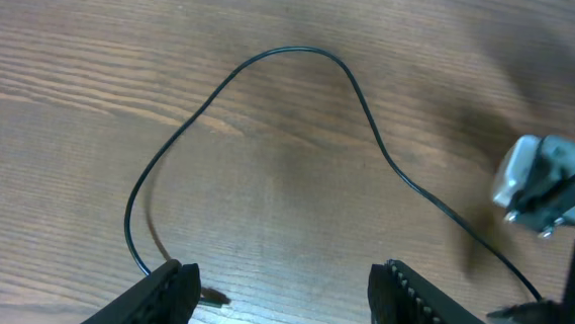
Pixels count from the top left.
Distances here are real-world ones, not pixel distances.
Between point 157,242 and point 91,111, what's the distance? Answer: 0.152 metres
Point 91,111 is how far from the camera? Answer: 0.336 metres
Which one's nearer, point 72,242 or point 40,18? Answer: point 72,242
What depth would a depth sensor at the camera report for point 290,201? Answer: 0.321 metres
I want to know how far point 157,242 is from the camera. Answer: 0.310 metres
